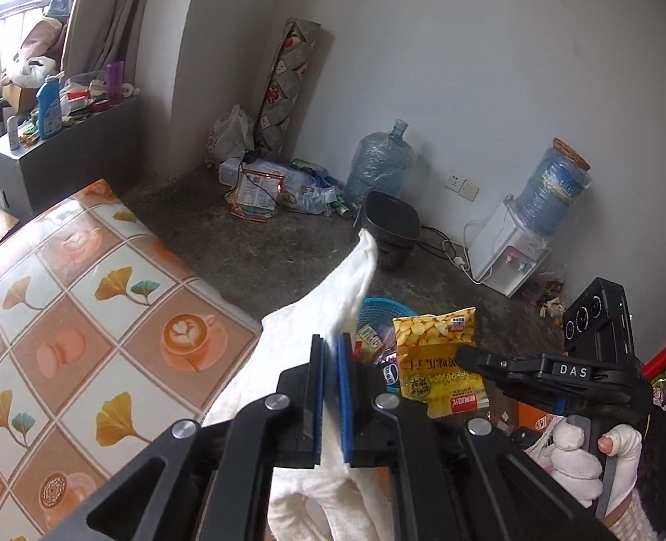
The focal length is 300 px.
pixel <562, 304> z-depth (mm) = 1384
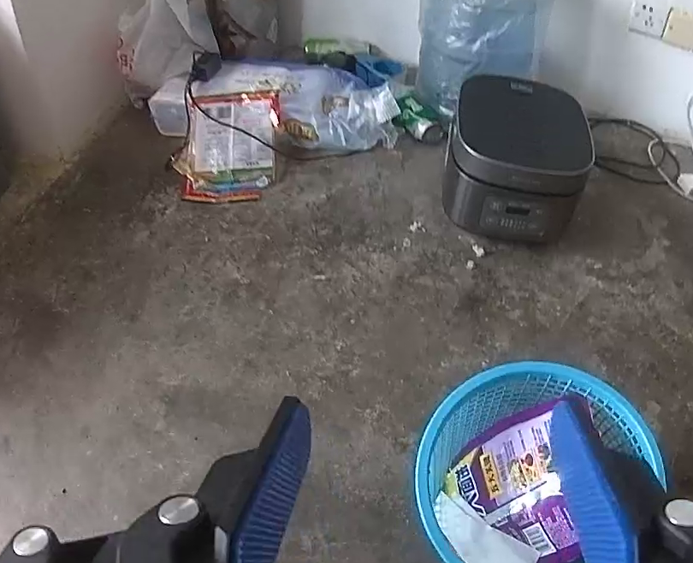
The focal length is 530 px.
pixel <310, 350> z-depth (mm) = 777
